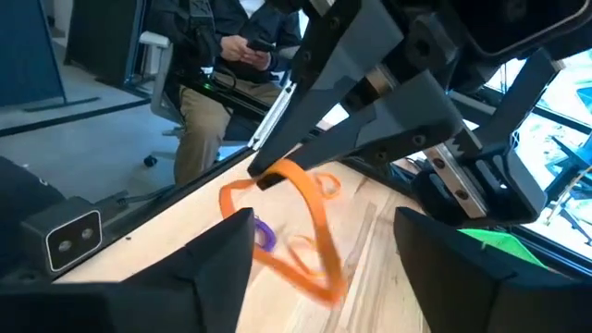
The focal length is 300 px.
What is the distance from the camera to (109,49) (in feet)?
7.583

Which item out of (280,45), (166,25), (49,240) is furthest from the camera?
(280,45)

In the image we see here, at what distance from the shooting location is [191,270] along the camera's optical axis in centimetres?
6.1

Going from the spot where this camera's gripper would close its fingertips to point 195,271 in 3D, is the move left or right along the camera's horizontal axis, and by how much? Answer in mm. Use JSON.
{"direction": "left", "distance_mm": 32}

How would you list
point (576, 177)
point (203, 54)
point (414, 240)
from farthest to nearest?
point (576, 177), point (203, 54), point (414, 240)

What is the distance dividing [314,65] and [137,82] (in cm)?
281.7

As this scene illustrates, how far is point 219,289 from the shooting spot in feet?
0.232

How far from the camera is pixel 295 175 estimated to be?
0.104 m

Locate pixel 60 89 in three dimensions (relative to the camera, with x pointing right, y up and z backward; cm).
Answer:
(-155.9, 49.4, -190.9)

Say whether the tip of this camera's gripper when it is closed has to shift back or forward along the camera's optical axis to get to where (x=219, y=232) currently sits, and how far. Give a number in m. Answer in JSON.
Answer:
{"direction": "back", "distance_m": 0.028}

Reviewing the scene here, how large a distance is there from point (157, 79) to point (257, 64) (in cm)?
47.7

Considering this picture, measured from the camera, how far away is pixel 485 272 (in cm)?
6.2

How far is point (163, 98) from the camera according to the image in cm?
135.2

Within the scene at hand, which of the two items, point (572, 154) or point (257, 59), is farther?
point (572, 154)

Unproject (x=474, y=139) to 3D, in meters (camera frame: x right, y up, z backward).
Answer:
(0.081, 0.013, -0.140)

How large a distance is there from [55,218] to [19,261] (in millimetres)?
47

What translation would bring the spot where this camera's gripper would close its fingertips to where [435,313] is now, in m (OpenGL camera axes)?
(0.025, -0.021, 0.029)

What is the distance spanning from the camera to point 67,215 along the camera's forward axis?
0.235m

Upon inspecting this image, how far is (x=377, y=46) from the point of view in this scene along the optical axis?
0.380ft

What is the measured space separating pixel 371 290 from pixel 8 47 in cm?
220.9

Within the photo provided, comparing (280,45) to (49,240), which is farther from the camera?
(280,45)

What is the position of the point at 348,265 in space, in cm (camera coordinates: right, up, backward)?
(5.6, -12.3, -36.8)

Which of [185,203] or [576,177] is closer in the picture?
[185,203]

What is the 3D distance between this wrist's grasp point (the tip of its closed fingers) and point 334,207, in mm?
359

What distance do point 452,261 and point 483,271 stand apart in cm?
1.0

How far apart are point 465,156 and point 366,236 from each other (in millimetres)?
302

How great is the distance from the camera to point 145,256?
11.33 inches
